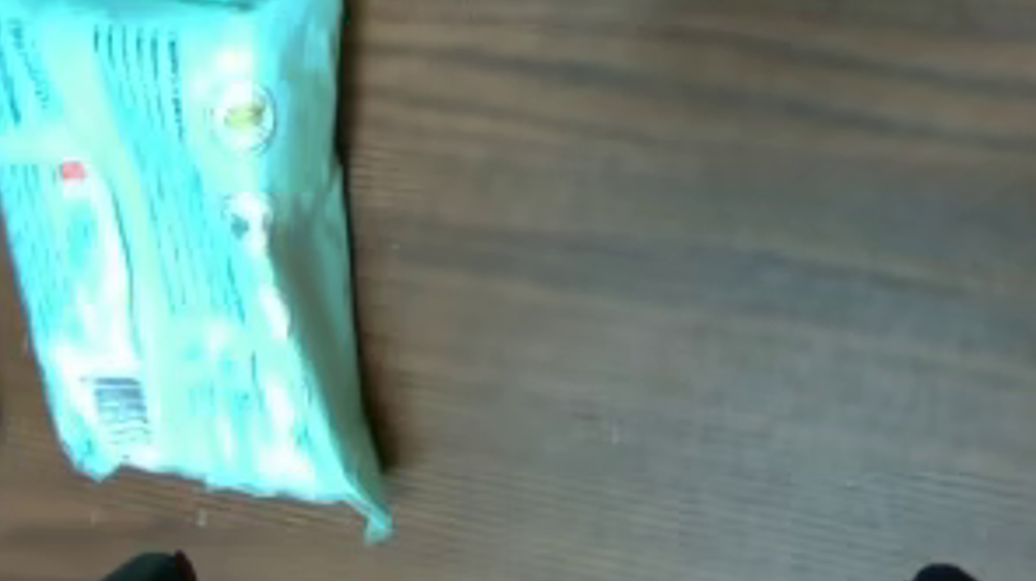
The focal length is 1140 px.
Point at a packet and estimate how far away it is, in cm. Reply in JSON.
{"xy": [152, 71], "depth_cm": 19.4}
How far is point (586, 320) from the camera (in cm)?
22.2
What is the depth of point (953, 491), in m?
0.21
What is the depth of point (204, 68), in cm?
19.2
